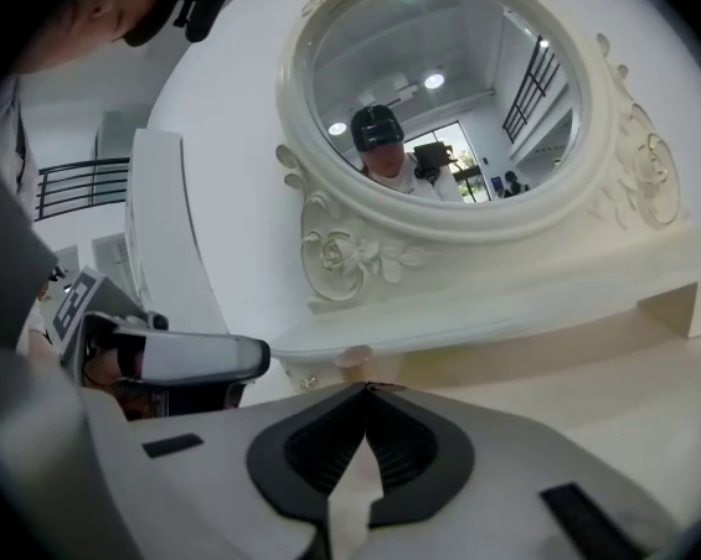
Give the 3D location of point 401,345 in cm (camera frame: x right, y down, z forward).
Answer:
(4.4, 5.7, 15.2)

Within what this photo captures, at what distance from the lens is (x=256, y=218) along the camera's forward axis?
1.524ft

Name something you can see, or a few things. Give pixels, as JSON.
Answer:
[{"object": "small container", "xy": [355, 356]}, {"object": "ornate oval mirror", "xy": [444, 94]}]

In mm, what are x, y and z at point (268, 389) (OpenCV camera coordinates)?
(-162, 210, 315)

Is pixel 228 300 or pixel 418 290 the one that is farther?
pixel 228 300

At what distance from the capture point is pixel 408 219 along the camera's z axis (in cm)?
22.7

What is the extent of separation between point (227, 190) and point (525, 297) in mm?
733

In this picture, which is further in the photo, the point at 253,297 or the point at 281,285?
the point at 253,297

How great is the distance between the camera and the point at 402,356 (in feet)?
0.508

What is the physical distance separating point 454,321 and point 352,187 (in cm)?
21.6

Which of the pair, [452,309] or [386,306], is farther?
[386,306]

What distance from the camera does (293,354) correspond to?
0.701 feet

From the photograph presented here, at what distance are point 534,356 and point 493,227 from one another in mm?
149

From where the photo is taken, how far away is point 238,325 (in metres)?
0.679

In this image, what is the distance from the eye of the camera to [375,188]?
238mm

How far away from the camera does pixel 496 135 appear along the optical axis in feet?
0.639

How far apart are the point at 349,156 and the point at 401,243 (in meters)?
0.155

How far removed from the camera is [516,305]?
137 mm
